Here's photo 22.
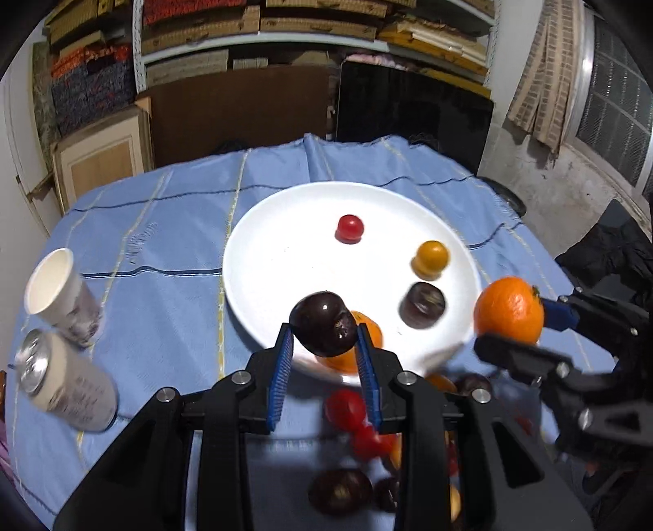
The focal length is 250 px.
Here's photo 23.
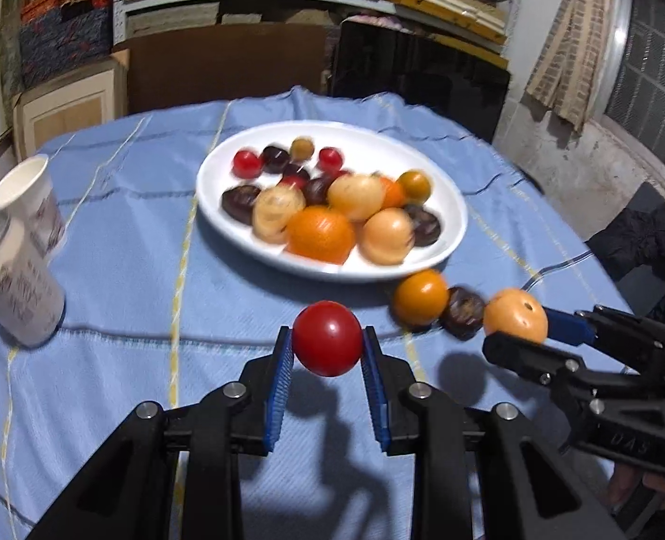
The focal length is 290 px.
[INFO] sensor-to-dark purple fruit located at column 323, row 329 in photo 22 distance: 10.5 centimetres
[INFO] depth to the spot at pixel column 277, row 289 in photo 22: 23.3 centimetres
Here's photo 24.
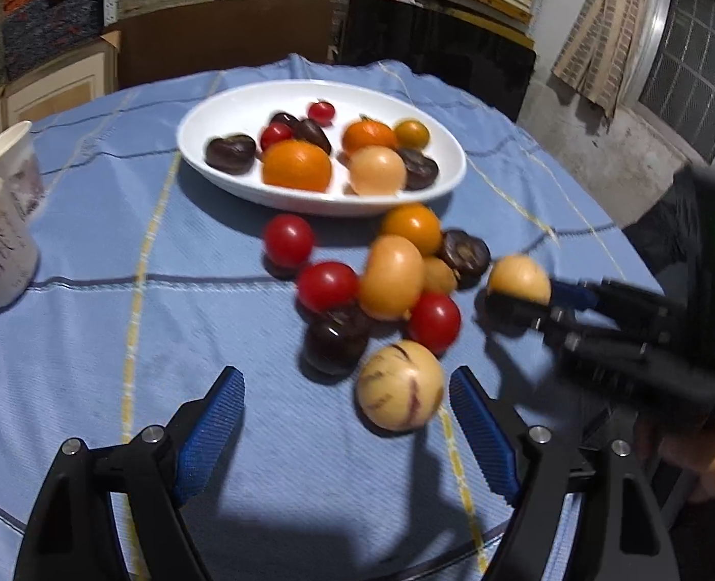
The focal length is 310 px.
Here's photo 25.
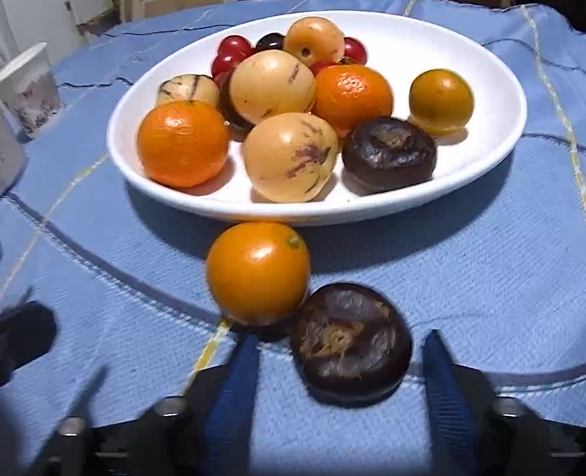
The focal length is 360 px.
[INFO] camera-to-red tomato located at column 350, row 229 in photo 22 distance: 27.2 centimetres
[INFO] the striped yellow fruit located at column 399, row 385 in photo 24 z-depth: 12.1 centimetres
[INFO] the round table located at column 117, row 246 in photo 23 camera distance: 20.4 centimetres
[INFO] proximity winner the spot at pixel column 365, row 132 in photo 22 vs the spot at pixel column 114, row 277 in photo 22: the spot at pixel column 114, row 277 in photo 22
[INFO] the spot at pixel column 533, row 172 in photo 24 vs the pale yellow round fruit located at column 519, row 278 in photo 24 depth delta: 17.8 centimetres
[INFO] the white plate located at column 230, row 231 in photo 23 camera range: 18.7 centimetres
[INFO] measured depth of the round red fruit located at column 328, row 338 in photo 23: 10.9 centimetres
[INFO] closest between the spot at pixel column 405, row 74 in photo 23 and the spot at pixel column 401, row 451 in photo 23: the spot at pixel column 401, row 451 in photo 23
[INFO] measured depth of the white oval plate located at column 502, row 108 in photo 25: 17.1 centimetres
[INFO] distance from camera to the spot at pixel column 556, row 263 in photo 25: 12.9 centimetres
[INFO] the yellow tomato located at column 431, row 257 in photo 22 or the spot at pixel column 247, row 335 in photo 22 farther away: the yellow tomato located at column 431, row 257 in photo 22
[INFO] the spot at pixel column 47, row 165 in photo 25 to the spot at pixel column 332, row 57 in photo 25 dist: 24.5 centimetres
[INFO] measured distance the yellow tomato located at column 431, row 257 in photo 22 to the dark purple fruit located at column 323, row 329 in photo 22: 17.8 centimetres
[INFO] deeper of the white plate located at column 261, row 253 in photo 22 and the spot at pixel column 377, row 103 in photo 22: the spot at pixel column 377, row 103 in photo 22
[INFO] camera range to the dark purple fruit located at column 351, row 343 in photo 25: 10.5 centimetres
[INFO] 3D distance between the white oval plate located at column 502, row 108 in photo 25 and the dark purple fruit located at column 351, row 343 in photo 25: 16.2 centimetres
